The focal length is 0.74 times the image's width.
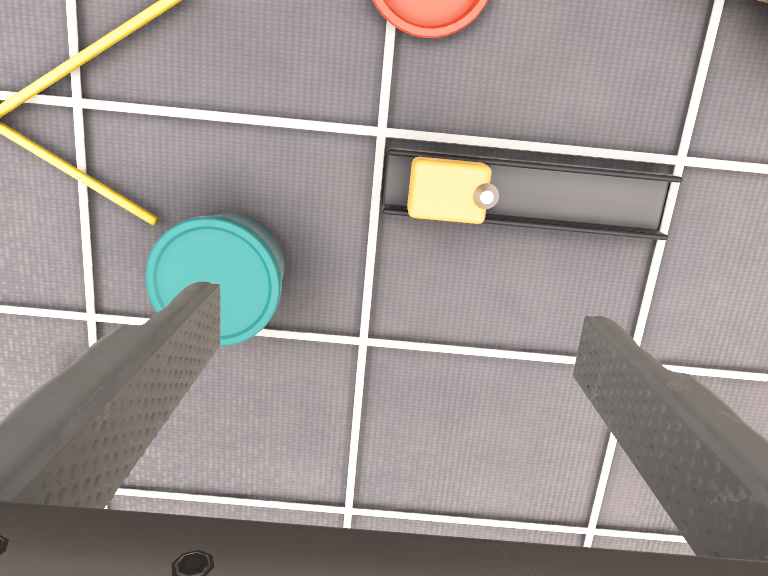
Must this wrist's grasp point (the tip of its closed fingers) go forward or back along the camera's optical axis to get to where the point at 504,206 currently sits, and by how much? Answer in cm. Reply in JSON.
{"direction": "forward", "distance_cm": 18.4}

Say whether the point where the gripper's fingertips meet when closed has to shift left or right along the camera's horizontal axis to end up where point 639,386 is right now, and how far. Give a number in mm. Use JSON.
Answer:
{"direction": "right", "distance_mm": 65}

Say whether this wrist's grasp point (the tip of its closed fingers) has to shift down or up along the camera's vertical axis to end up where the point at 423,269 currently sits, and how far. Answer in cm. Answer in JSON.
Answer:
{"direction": "up", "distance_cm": 2.9}

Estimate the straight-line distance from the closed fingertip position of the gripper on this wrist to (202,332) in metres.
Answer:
0.068

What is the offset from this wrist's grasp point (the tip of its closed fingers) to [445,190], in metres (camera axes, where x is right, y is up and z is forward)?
(0.031, 0.075, 0.142)

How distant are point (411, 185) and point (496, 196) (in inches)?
2.04

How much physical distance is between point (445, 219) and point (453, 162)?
0.114ft

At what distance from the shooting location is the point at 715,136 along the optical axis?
0.384 m

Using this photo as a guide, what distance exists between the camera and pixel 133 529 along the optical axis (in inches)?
2.82

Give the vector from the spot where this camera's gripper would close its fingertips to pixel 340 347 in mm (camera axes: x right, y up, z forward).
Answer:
(-39, -29, 225)

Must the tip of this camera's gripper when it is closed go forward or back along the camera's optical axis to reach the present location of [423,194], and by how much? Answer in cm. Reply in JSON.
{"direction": "forward", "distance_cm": 14.3}

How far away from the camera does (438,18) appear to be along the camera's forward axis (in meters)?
0.359

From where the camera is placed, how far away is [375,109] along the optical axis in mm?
381

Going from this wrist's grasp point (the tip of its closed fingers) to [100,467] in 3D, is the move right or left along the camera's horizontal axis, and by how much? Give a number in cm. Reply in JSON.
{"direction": "left", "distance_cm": 6.4}

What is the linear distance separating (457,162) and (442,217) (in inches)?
1.35

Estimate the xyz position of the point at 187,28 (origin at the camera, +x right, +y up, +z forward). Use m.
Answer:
(-0.125, 0.166, 0.368)

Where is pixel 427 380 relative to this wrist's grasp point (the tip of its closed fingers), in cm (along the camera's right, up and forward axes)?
(2.7, -5.5, 23.2)

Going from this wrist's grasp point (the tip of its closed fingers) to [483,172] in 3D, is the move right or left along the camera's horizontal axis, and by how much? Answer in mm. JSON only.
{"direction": "right", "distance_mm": 54}

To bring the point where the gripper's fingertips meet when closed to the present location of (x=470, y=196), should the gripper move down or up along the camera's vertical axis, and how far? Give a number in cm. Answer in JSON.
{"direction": "up", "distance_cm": 7.1}

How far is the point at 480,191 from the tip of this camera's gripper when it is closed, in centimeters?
16.6
